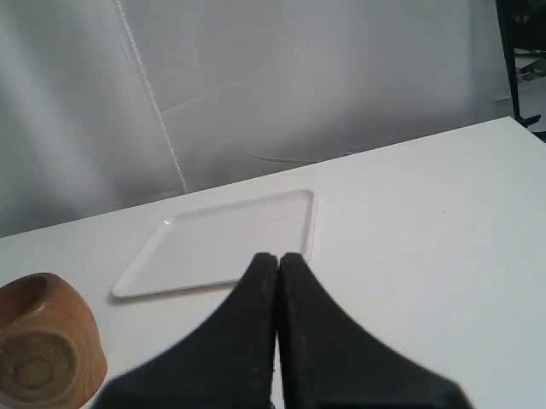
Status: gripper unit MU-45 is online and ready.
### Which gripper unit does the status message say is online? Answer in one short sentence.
The gripper unit that is online is MU-45.

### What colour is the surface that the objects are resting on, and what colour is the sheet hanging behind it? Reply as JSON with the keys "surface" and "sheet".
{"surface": "white", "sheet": "grey"}

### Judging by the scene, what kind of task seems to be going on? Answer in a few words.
Robotic tabletop object manipulation

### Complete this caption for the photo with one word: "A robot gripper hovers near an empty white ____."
Tray

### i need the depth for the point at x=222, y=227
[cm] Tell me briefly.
About 61.9 centimeters.

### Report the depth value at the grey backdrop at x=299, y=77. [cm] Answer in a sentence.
Its depth is about 75.8 centimeters.

